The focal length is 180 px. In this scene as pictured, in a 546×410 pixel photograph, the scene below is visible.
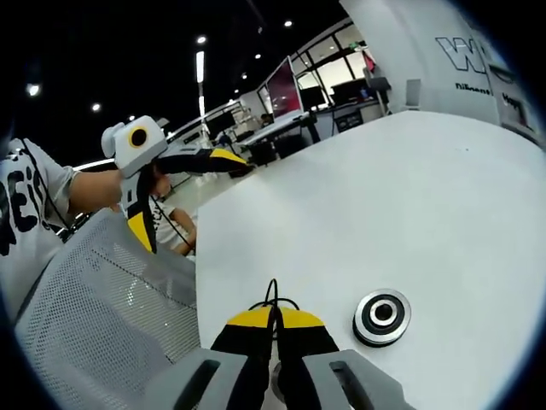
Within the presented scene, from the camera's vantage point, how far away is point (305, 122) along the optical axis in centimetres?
60.2

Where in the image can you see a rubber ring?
(274, 291)

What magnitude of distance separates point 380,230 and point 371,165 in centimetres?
18.3

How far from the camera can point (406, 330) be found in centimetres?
8.7

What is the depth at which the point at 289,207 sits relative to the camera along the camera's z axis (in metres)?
0.300

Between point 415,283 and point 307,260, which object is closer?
point 415,283

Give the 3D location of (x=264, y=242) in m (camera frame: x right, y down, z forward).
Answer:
(-0.015, 0.036, 0.249)

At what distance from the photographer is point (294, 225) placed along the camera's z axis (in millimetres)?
252

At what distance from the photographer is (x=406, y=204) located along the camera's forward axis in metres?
0.186

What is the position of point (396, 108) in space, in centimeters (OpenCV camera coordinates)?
(140.9, -125.2, 147.4)

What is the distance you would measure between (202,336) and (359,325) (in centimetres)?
15.7

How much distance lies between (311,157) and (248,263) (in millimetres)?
354

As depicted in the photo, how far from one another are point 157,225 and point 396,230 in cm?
89.4

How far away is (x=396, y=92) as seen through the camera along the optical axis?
1360 mm

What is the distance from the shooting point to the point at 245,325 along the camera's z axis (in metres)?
0.077

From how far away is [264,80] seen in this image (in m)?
3.682

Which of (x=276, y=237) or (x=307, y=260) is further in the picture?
(x=276, y=237)

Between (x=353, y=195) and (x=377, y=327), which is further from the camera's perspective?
(x=353, y=195)
